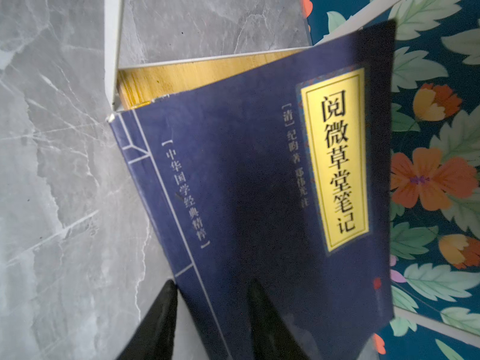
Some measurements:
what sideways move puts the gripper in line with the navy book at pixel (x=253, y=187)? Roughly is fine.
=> Right: 1 inch.
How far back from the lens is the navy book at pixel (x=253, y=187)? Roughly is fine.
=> 4 inches.
